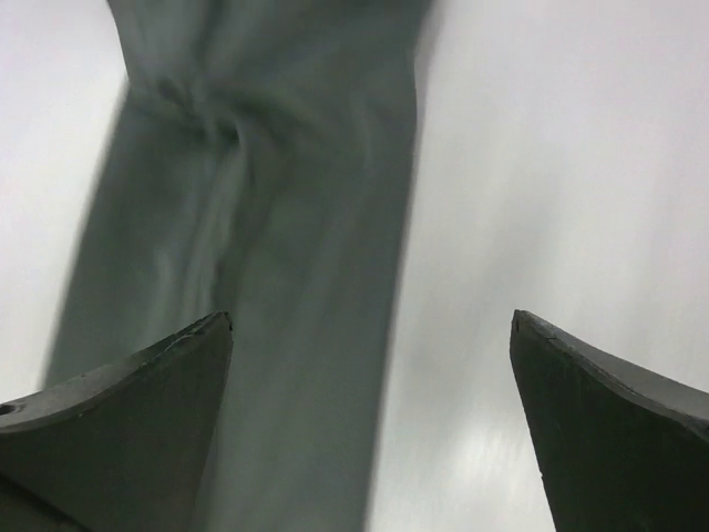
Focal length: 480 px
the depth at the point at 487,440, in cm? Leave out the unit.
23.9

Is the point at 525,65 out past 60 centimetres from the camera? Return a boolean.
False

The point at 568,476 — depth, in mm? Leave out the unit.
103

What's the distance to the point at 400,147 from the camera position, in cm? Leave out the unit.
27.1

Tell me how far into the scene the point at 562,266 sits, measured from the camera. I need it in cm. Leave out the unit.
24.7

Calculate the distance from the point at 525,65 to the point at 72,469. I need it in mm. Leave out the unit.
282

